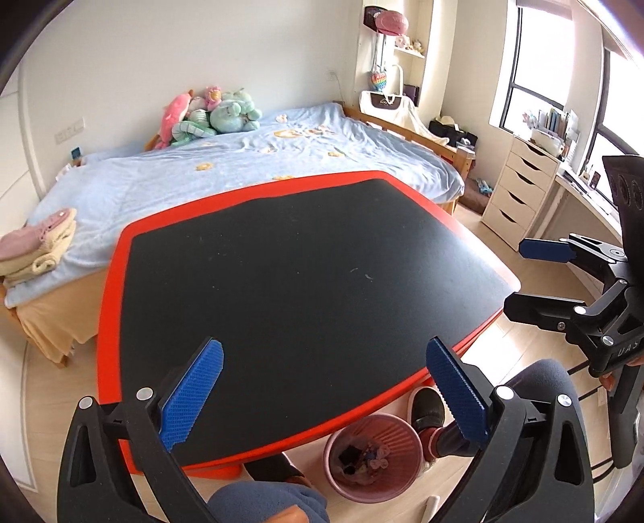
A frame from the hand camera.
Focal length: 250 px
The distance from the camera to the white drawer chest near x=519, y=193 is forty-three inches.
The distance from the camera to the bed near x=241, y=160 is thirty-three inches.
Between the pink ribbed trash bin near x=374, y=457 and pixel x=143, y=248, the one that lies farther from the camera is the pink ribbed trash bin near x=374, y=457.
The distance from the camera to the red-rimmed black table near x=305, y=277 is fourteen inches.
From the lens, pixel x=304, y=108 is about fifty-five inches away.
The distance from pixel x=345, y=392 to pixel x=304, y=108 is sixty-seven inches.
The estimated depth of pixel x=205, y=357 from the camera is four inches.
